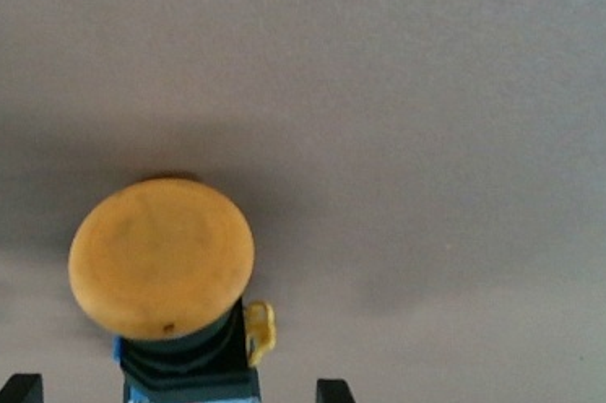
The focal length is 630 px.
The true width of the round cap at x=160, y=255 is 3.8 cm.
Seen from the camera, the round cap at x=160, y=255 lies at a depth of 12.5 cm.
